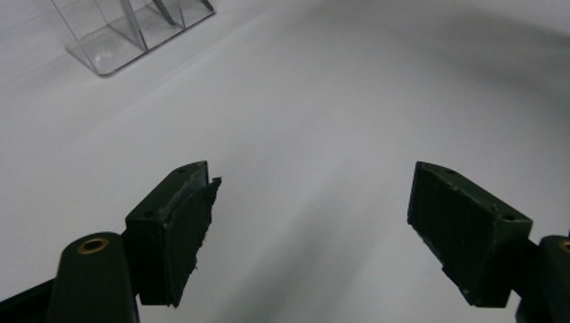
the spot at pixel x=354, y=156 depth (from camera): 21 centimetres
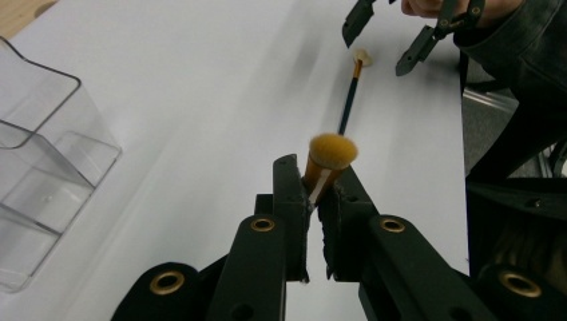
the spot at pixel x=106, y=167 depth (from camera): 25 centimetres
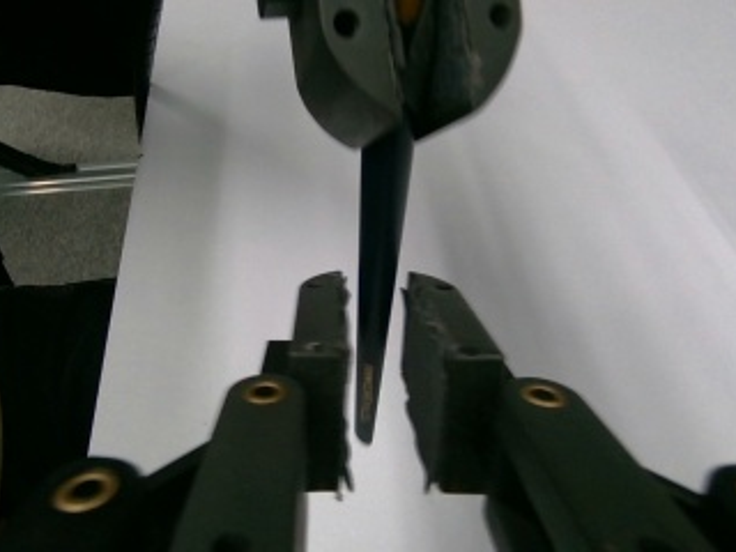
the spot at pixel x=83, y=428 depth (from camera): 30 centimetres
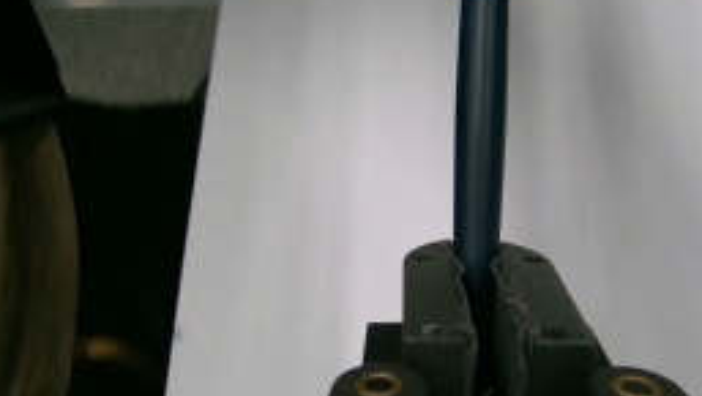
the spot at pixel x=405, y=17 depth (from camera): 28 centimetres
